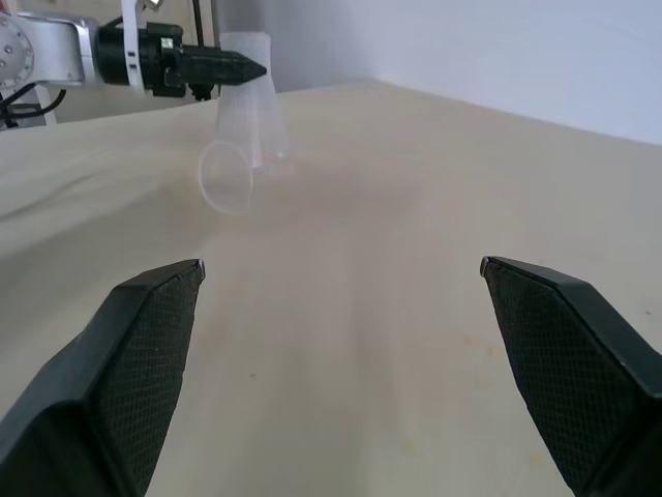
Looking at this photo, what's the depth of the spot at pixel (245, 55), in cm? 36.1
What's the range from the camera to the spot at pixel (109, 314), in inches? 2.6
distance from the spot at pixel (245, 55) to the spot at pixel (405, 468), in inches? 13.5
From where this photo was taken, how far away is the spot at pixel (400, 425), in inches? 7.4
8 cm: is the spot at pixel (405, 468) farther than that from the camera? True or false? true
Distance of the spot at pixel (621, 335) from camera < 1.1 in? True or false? false
